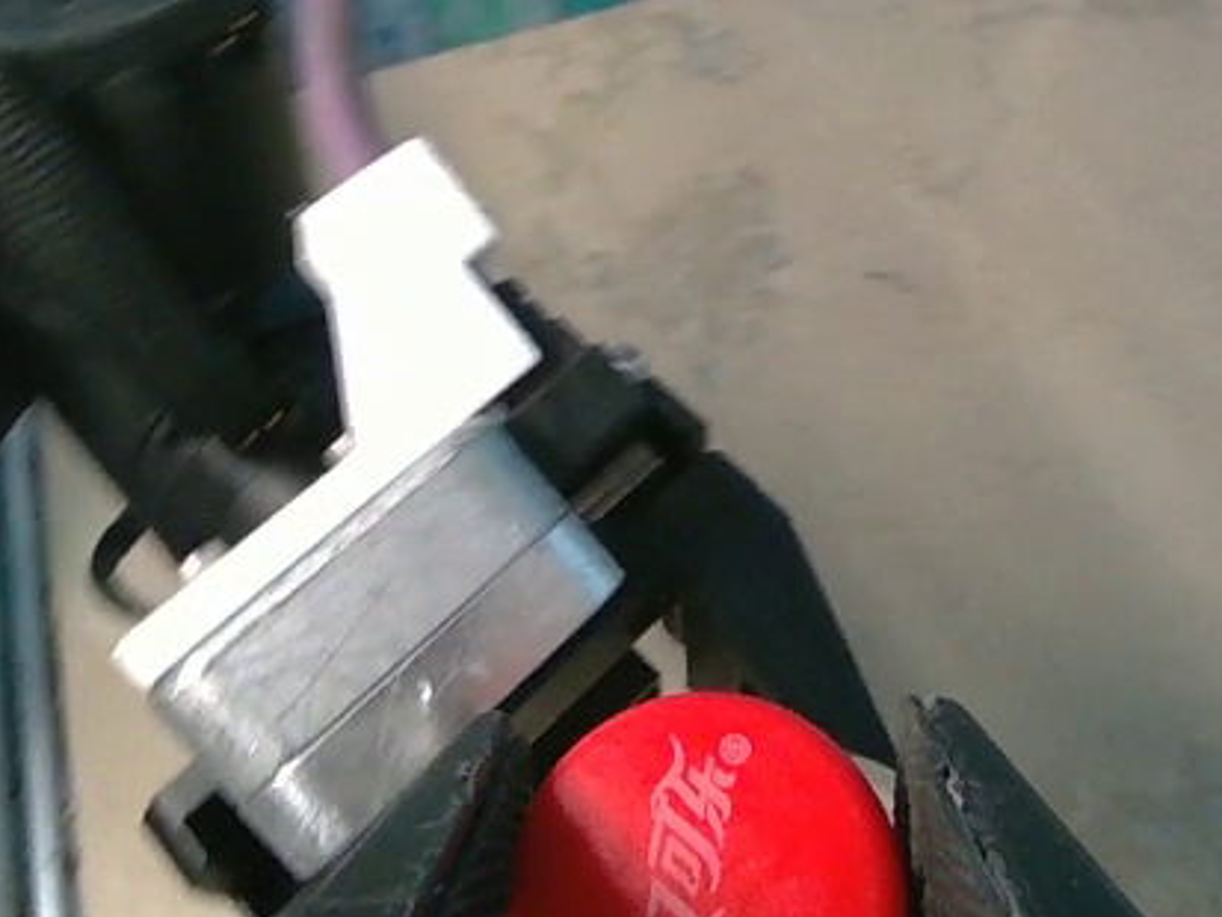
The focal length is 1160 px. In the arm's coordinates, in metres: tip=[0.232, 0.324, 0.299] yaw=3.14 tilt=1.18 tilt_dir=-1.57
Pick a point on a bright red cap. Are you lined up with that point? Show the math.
Bright red cap: pixel (705, 897)
Going straight down, the gripper lands at: (716, 766)
Gap right in the image ≈ -0.001 m
Gap up in the image ≈ -0.012 m
Image right, in the arm's axes = (cos(yaw), sin(yaw)) = (cos(3.14), sin(3.14)) = (-1.000, 0.002)
Image up, in the arm's axes = (-sin(yaw), cos(yaw)) = (-0.002, -1.000)
Move = gap right × image right + gap up × image up = -0.001 × (-1.000, 0.002) + (-0.012) × (-0.002, -1.000) = (0.001, 0.012) m
New position = tip + move = (0.232, 0.324) + (0.001, 0.012) = (0.233, 0.336) m
Length of the move = √(0.001² + 0.012²) = 0.012 m
Lined up (within 0.02 m)? 0.012 < 0.02, so yes
